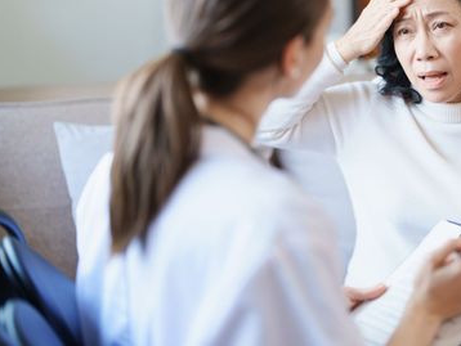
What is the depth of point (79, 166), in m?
1.704
